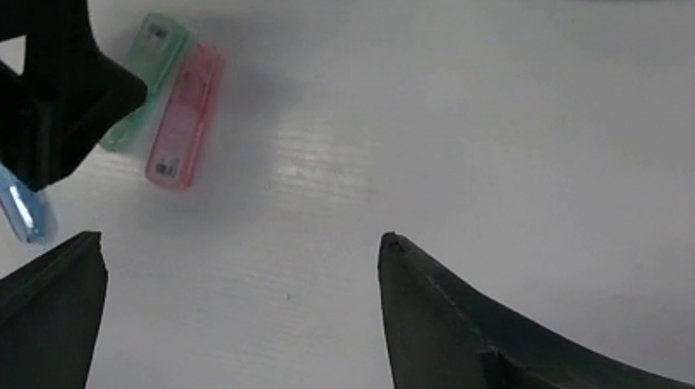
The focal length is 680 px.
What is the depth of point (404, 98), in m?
0.359
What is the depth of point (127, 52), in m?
0.402
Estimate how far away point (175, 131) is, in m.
0.381
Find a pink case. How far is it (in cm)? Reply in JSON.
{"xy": [175, 149], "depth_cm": 38.0}
